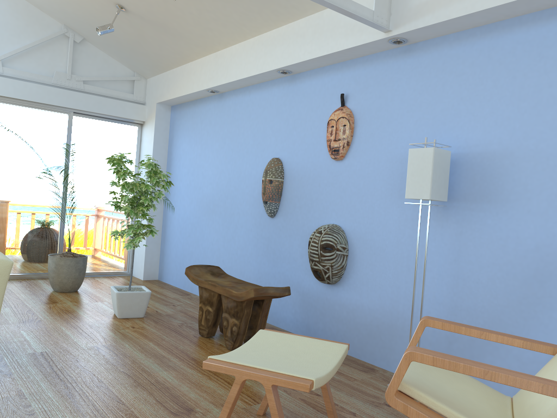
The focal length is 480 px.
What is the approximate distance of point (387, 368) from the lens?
3.25 m

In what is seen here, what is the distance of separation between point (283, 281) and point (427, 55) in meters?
2.13

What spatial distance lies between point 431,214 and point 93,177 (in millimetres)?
4385

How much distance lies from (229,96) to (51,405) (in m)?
3.47

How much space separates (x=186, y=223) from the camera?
5589 millimetres

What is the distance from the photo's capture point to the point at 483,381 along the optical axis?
2722mm

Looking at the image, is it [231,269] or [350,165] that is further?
[231,269]

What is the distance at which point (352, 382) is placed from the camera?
2966 millimetres

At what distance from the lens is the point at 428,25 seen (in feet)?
9.53

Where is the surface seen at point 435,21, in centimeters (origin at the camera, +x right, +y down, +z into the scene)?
(94, -111, 287)

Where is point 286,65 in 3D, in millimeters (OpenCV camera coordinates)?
(69, -1178, 3965)

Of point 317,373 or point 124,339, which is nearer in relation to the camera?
point 317,373

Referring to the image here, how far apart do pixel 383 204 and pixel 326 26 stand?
4.64 feet

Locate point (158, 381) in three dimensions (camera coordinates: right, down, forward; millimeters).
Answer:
(-680, 979, 2734)

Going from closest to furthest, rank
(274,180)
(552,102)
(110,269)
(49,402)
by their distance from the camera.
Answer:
(49,402) < (552,102) < (274,180) < (110,269)

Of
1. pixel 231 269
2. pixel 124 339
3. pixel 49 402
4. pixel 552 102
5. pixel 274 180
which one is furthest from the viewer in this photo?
pixel 231 269

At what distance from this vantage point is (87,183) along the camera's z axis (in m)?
5.92

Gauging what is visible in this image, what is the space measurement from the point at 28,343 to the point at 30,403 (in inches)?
40.0

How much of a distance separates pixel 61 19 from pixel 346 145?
391cm

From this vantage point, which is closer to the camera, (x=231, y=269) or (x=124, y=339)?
(x=124, y=339)

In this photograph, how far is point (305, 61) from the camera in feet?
12.5

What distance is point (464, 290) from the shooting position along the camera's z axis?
9.32 feet

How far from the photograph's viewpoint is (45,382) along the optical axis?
2.60 metres
